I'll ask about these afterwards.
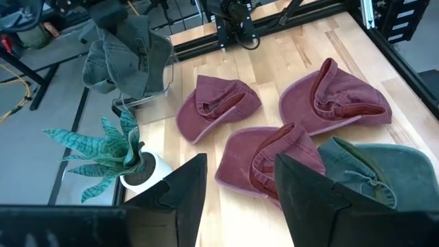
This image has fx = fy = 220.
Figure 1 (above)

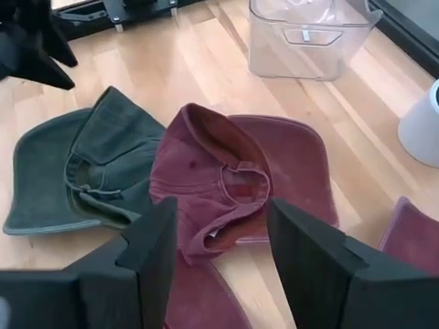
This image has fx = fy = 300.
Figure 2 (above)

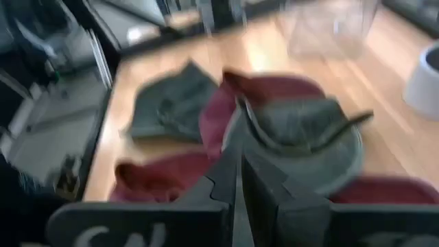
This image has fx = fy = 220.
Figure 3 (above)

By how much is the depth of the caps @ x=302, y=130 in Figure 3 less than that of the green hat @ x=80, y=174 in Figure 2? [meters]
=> 0.074
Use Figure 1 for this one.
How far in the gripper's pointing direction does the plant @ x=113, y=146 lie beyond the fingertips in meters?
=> 0.289
